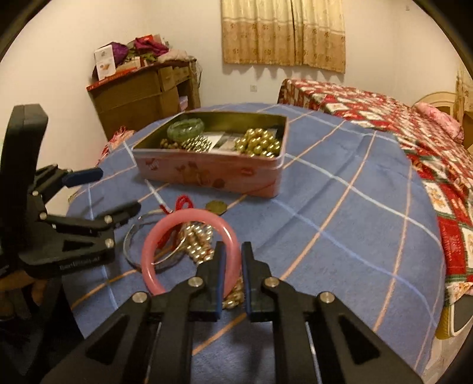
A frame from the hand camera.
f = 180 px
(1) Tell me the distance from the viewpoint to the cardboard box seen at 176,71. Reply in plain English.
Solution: Maybe 118.9 centimeters.
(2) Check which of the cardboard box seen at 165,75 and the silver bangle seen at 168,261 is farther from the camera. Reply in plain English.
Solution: The cardboard box is the farther one.
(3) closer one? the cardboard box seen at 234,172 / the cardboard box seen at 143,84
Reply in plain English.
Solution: The cardboard box seen at 234,172 is the nearer one.
